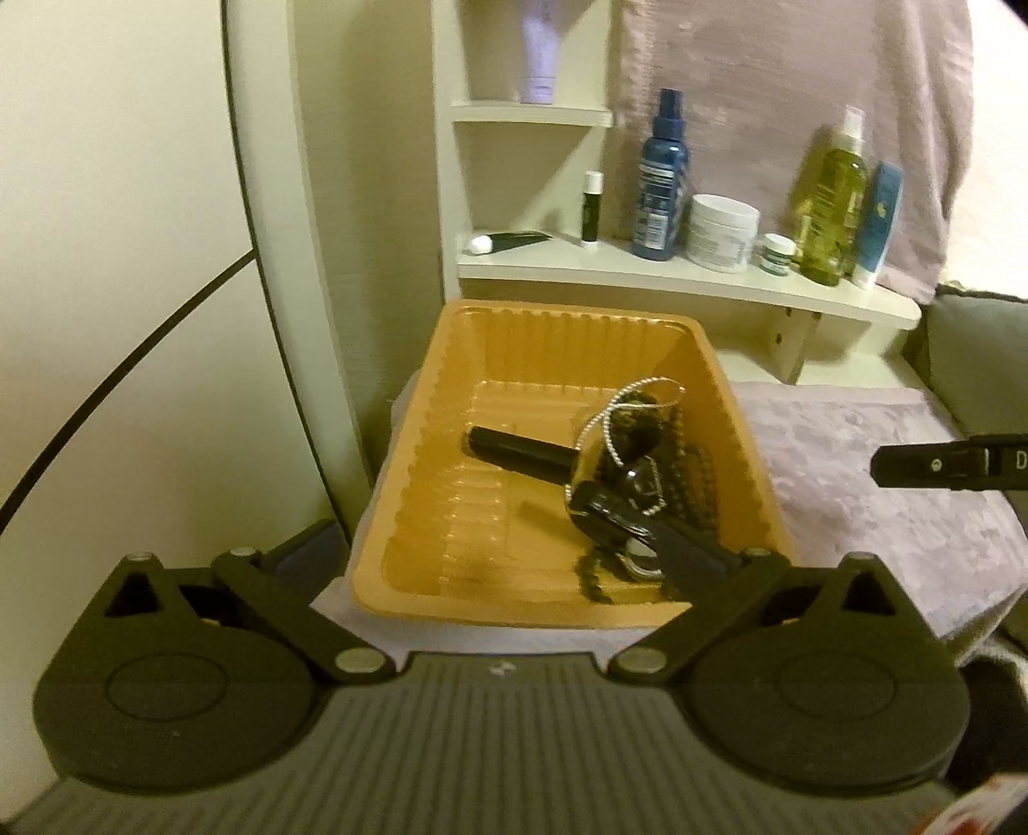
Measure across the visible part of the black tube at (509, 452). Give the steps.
Real size ≈ 7.6 cm
Opposite edges: (467, 442), (574, 468)
Size in the image = √((574 − 467)² + (468 − 442)²) = 110 px
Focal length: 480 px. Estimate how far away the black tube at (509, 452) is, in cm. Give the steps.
Depth = focal length × real size ÷ size in the image = 480 × 7.6 ÷ 110 = 33.2 cm
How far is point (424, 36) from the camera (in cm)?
32.9
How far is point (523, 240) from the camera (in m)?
0.404
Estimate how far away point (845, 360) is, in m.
0.465
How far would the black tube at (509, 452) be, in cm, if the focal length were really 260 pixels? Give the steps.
Depth = focal length × real size ÷ size in the image = 260 × 7.6 ÷ 110 = 18.0 cm
